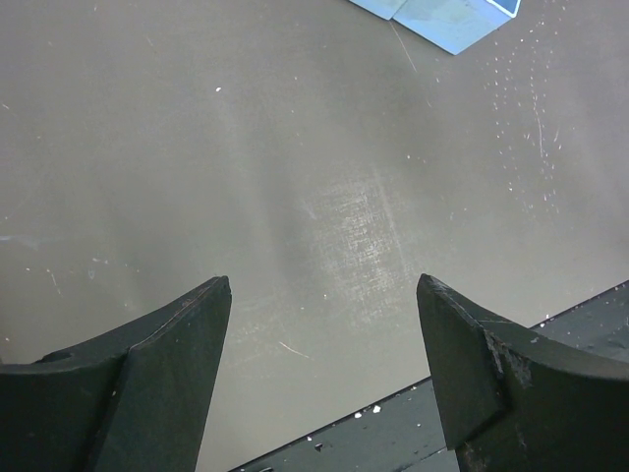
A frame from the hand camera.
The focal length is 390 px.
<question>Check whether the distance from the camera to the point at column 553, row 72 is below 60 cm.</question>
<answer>yes</answer>
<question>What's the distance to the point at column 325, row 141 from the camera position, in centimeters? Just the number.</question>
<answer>32.2</answer>
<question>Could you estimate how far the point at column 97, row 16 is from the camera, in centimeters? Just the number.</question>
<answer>27.8</answer>
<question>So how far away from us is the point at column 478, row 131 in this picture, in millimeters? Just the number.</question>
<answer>361</answer>
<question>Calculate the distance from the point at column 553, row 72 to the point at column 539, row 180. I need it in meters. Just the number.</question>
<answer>0.113</answer>
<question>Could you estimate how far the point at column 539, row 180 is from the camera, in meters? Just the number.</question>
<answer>0.378</answer>
